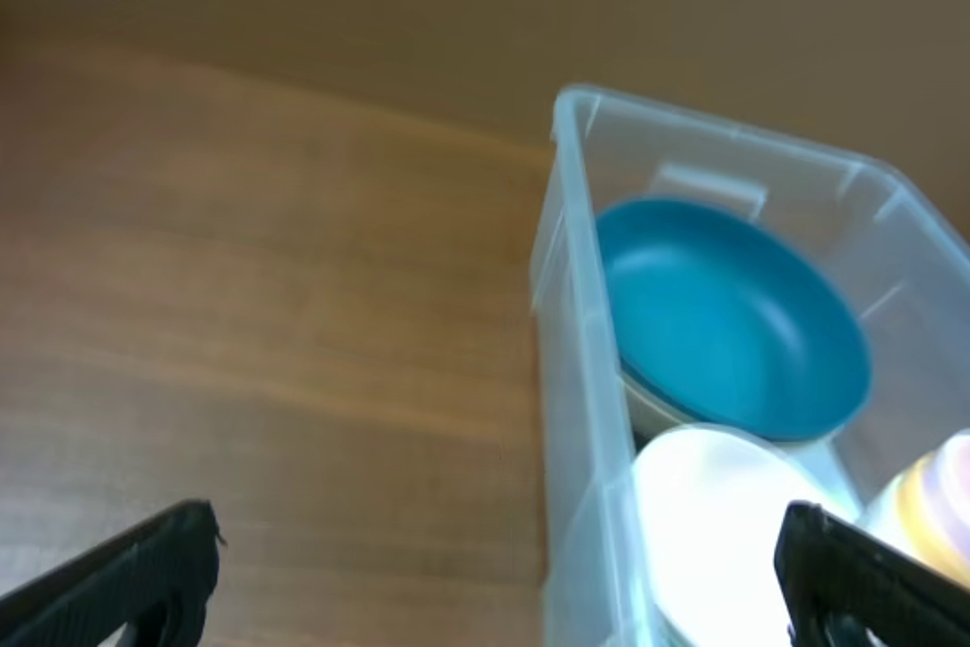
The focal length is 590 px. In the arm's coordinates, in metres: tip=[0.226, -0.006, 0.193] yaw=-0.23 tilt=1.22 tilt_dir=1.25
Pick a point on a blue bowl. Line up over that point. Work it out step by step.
Blue bowl: at (740, 340)
Spot straight below the gripper: below the image
Gap right in the image ≈ 0.225 m
Gap up in the image ≈ 0.248 m
Image right, in the arm's axes = (cos(yaw), sin(yaw)) = (cos(-0.23), sin(-0.23)) = (0.974, -0.228)
Image up, in the arm's axes = (-sin(yaw), cos(yaw)) = (0.228, 0.974)
Move = gap right · image right + gap up · image up = 0.225 · (0.974, -0.228) + 0.248 · (0.228, 0.974) = (0.276, 0.190) m
Target = tip + move = (0.226, -0.006) + (0.276, 0.190) = (0.502, 0.184) m
Distance to move = √(0.276² + 0.190²) = 0.335 m
Lined up already (within 0.02 m)? 0.335 ≥ 0.02, so no
